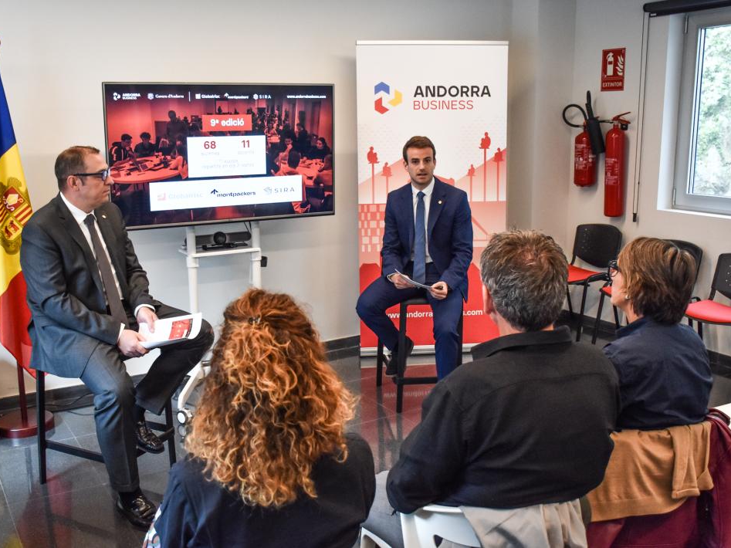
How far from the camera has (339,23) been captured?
4869mm

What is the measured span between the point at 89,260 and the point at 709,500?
8.35ft

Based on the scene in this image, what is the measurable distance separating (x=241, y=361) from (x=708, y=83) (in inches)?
175

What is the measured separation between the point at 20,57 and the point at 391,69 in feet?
7.08

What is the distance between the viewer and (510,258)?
1.91 m

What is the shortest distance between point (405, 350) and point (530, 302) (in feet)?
7.96

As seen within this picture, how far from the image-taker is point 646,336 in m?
2.05

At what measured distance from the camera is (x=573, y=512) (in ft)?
5.76

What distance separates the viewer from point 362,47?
467cm

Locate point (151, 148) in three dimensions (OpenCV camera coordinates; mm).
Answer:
(-1133, -664, 3931)

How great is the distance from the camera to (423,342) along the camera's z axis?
5.08 metres

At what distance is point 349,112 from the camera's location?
501 cm

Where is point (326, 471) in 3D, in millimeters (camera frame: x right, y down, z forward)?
(-81, 406, 1529)

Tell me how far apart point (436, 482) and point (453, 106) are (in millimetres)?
3521

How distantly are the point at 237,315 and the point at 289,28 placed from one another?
11.7 feet

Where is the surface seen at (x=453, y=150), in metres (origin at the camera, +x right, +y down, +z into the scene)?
(0.58, -0.81, 4.91)

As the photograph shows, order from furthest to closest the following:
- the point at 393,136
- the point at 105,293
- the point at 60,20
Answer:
the point at 393,136 > the point at 60,20 > the point at 105,293

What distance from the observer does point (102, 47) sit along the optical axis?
162 inches

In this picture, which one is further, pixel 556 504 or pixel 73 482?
pixel 73 482

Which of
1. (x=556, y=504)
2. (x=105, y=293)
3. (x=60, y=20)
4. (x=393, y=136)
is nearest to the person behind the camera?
(x=556, y=504)

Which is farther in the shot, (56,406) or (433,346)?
(433,346)

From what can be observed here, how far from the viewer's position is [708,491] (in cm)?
204

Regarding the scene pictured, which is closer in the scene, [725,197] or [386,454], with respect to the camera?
[386,454]
